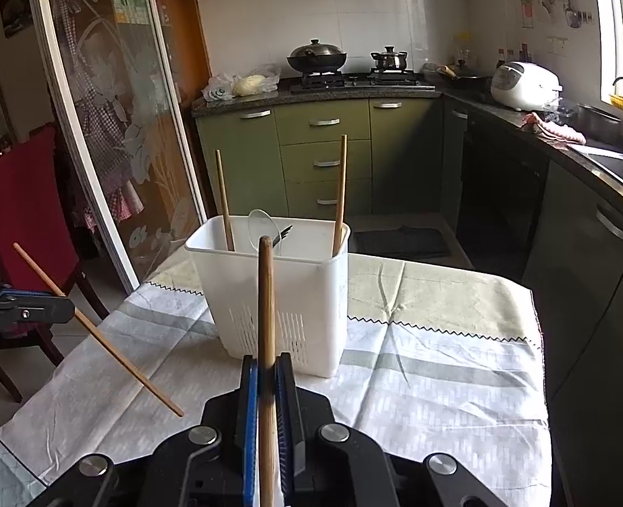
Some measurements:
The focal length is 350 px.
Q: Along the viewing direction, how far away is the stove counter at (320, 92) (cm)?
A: 158.2 centimeters
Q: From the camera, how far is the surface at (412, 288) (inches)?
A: 18.5 inches
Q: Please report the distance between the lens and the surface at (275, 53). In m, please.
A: 1.909 meters
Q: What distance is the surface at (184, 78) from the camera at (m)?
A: 1.595 meters
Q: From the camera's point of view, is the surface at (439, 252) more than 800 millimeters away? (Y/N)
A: Y
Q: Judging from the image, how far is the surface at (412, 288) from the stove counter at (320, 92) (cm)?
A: 139.3 centimeters
